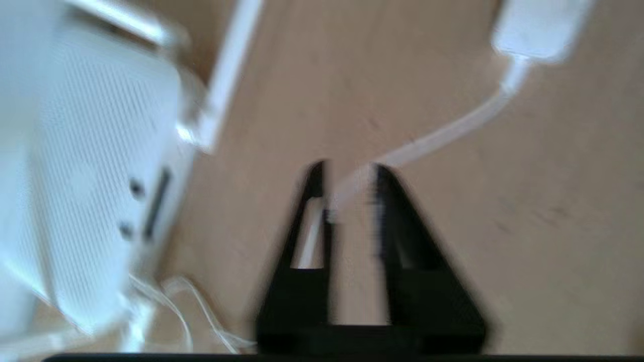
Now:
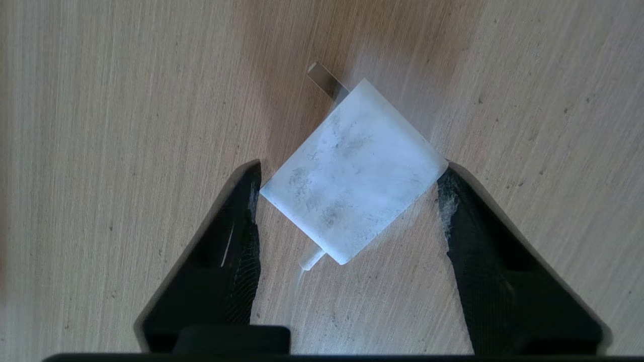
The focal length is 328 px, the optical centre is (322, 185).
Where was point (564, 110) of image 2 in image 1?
out of view
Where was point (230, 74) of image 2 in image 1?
out of view
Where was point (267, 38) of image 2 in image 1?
out of view
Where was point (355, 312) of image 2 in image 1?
[496, 147]
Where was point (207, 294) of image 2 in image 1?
on the gripper
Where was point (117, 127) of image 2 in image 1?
out of view
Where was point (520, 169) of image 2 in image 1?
out of view
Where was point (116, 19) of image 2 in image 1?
out of view
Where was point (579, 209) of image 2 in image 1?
out of view
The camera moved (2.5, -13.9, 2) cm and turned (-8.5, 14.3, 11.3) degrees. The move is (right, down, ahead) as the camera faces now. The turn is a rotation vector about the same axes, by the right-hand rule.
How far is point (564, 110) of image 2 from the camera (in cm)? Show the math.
Same point in image 1: out of view, so can't triangulate
Depth ≈ 15.6 cm
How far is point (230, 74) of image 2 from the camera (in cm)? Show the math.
Same point in image 1: out of view, so can't triangulate
Depth ≈ 15.2 cm
